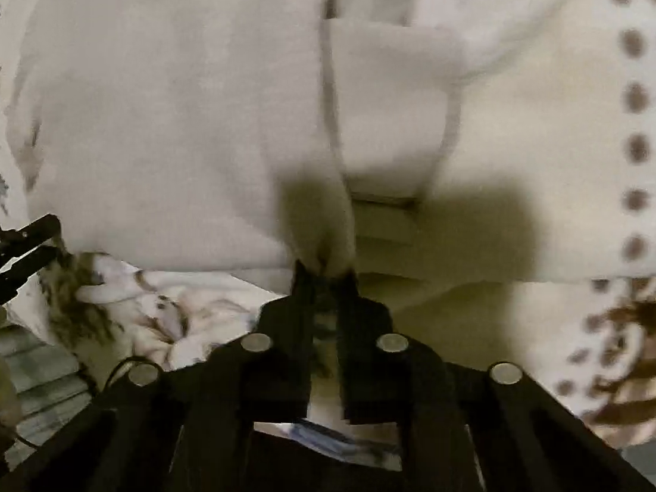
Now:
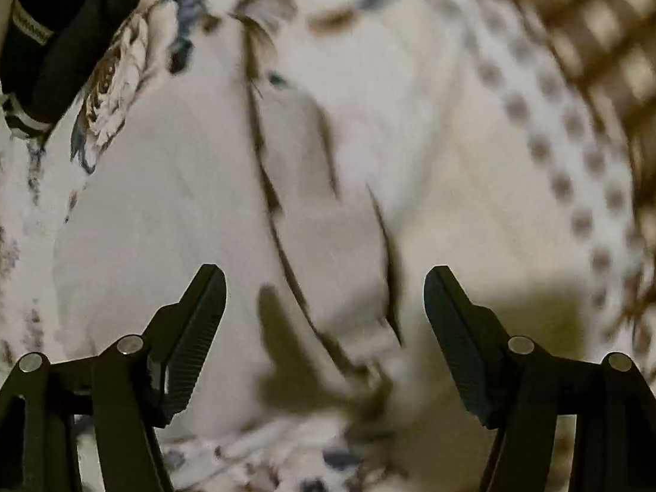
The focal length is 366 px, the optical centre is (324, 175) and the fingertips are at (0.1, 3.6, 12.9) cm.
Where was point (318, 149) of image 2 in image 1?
out of view
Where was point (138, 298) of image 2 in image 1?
[108, 81]
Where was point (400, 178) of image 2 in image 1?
[482, 39]
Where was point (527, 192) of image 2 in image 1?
[604, 133]
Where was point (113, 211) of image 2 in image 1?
out of view
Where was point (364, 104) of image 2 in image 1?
out of view
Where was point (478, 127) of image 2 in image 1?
[586, 36]
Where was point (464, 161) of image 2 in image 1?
[558, 60]
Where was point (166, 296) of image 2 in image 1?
[144, 85]
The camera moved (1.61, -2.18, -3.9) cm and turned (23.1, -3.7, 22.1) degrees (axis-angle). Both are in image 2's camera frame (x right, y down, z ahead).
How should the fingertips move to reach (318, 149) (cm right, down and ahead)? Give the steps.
Match in image 1: out of view, so can't triangulate
Depth ~ 19.4 cm
Right of the camera = (x - centre x) * depth / focal length = (318 - 324) * 19.4 / 366 = -0.3 cm
Down from the camera = (y - centre y) * depth / focal length = (149 - 175) * 19.4 / 366 = -1.4 cm
Offset = (right, down, depth) - fingertips = (-0.3, -1.4, 19.4) - (0.1, 3.6, 12.9) = (-0.4, -5.0, 6.5) cm
Between the fingers? no
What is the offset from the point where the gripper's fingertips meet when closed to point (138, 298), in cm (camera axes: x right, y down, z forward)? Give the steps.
Match in image 1: (108, 81)
Lens distortion: too large to triangulate
Depth ~ 25.8 cm
Right of the camera ~ -15.1 cm
Down from the camera ~ 10.0 cm
Offset = (right, down, depth) - fingertips = (-15.1, 10.0, 25.8) - (0.1, 3.6, 12.9) = (-15.2, 6.4, 12.9) cm
Between the fingers? no
